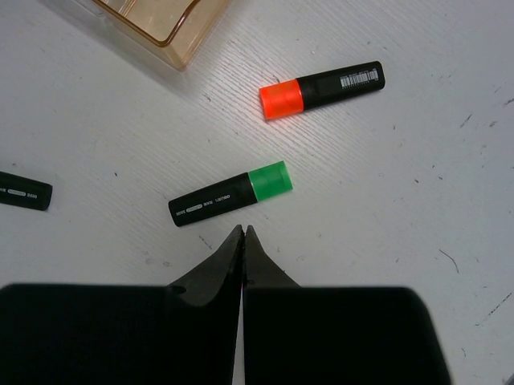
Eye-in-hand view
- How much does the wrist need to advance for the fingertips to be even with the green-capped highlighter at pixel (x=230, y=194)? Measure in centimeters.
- 8.4 cm
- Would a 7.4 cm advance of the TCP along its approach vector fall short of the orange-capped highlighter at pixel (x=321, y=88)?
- yes
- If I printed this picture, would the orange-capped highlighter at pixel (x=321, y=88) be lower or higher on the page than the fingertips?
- higher
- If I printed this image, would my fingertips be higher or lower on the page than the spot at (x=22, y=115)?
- lower
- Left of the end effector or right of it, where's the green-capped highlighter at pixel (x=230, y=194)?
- left
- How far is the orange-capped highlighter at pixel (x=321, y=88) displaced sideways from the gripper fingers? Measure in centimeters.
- 5.8 cm right
